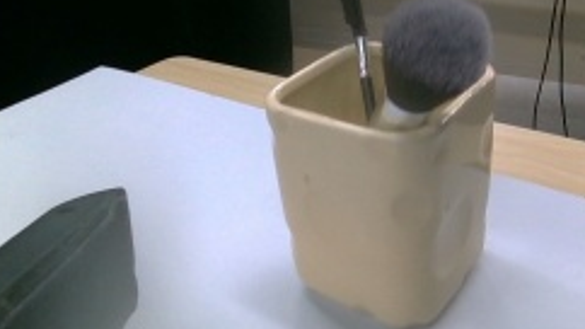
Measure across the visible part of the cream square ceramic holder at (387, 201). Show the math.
Physical span ~ 9.5 cm
Edges: (279, 180), (486, 193)
Span in the image = sqrt((486 - 279)**2 + (193 - 180)**2) = 207 px
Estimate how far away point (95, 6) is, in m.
1.145
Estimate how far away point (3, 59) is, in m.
1.031
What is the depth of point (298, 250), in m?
0.257
